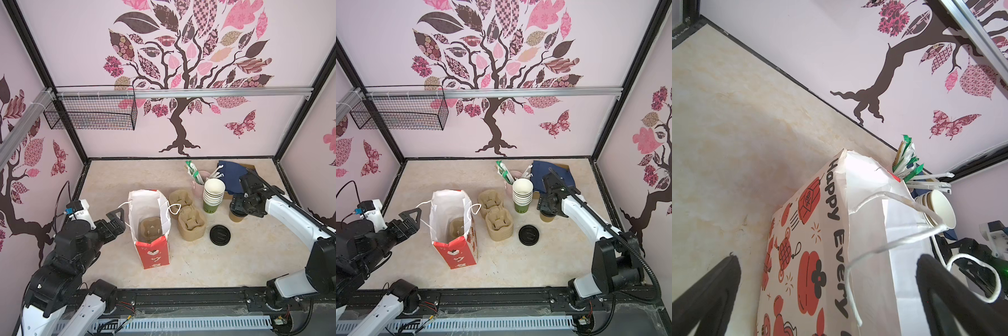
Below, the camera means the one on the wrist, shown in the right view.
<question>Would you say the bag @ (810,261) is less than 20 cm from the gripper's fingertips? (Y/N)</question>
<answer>Y</answer>
